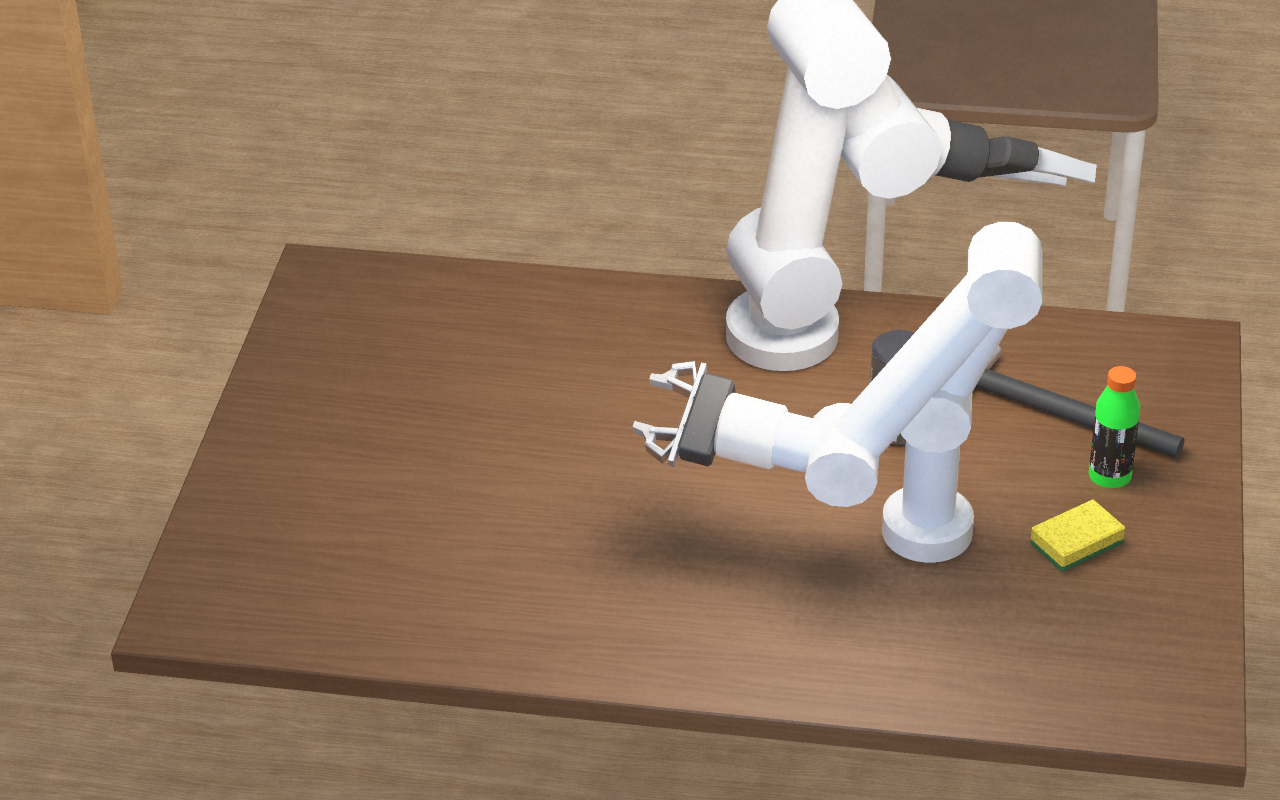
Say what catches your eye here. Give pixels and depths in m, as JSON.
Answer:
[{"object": "bottle", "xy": [1115, 430], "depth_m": 3.094}]

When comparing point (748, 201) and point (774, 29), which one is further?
point (748, 201)

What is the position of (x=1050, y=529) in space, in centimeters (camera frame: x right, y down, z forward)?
(44.5, 14.0, 305.7)

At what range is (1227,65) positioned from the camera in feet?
16.809

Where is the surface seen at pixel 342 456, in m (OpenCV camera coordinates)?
(-0.338, 0.064, 3.206)

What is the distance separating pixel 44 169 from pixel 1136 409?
2.021m

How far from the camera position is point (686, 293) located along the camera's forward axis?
343.5 cm

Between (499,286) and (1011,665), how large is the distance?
867 millimetres

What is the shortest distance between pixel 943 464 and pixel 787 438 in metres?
0.173

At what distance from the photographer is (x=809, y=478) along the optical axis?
9.660 feet

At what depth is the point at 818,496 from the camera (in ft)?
9.707

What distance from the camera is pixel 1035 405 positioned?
10.632 ft

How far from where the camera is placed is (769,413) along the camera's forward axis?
2.963 meters

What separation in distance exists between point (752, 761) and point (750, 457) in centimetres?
93.8

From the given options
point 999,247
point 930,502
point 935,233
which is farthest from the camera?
point 935,233

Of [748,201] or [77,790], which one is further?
[748,201]

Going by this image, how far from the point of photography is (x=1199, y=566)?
3045mm

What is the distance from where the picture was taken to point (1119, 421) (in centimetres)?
308.5
